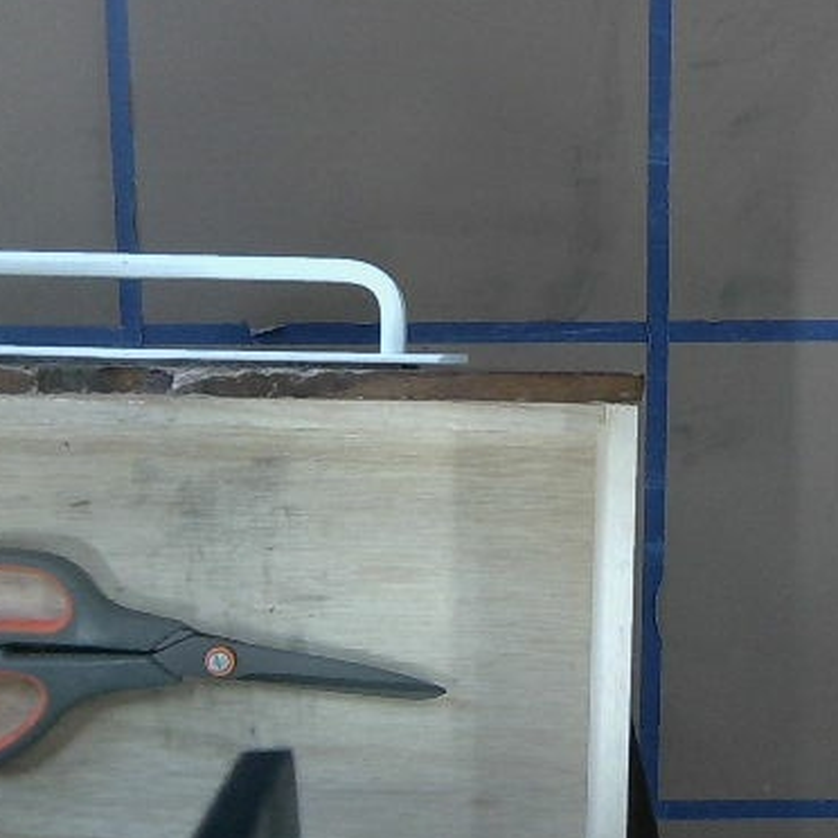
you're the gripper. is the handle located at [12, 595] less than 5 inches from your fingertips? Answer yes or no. No
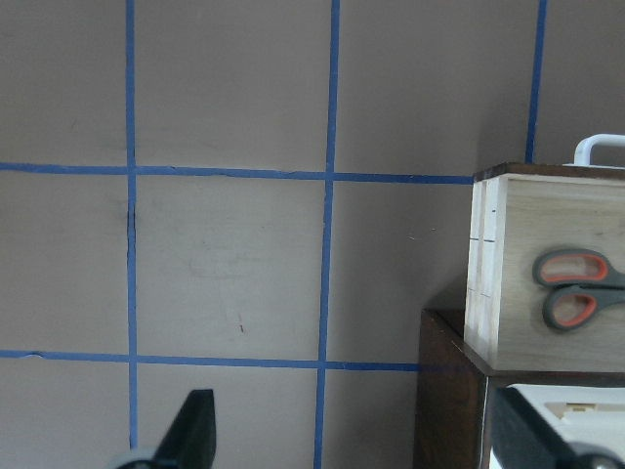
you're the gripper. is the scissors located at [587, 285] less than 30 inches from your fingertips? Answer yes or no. Yes
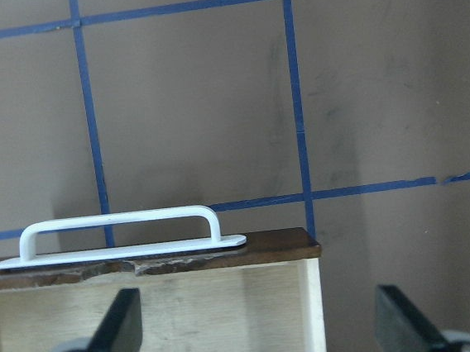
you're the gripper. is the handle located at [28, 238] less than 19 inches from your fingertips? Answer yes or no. Yes
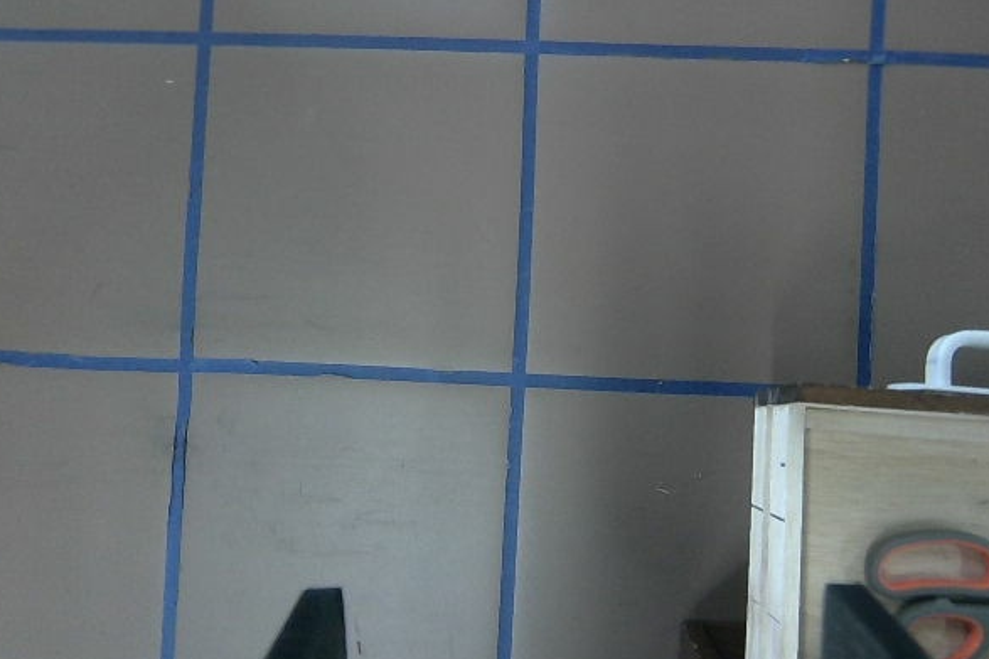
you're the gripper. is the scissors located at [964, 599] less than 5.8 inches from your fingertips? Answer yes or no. No
